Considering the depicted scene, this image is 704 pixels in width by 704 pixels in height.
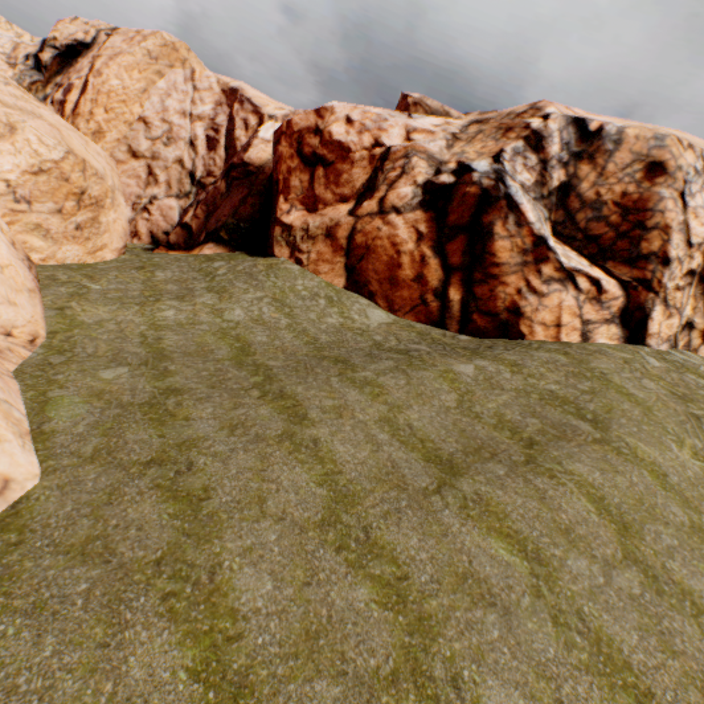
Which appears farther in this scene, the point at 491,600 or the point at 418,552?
the point at 418,552

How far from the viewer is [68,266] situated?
76.1ft

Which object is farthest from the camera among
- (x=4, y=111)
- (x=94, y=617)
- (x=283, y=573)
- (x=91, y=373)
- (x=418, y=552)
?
(x=4, y=111)

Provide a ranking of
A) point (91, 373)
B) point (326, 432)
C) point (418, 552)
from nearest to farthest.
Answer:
1. point (418, 552)
2. point (326, 432)
3. point (91, 373)

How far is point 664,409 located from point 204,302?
807 inches

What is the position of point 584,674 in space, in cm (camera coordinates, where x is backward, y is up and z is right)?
(-721, -529, 382)

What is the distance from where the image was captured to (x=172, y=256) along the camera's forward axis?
2866 centimetres

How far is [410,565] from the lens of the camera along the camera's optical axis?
27.4ft

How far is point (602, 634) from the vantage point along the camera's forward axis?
7.93 metres

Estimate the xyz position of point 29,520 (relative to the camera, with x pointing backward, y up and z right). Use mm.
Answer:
(-7971, -3114, -5975)

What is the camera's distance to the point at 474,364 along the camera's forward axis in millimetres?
17020

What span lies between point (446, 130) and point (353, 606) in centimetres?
2738

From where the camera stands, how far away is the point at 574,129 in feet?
75.4

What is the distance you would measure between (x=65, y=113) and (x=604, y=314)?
219 feet

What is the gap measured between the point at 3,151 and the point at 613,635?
29.6 meters

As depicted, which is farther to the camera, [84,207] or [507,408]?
[84,207]

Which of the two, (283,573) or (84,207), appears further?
(84,207)

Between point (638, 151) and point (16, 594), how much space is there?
95.5 feet

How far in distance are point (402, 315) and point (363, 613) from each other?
18.4 m

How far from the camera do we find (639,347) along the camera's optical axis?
21.1 meters

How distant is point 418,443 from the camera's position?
12.2 metres

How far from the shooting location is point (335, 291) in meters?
24.9

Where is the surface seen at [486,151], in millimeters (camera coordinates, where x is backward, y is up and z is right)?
(-23549, 11383, 7607)
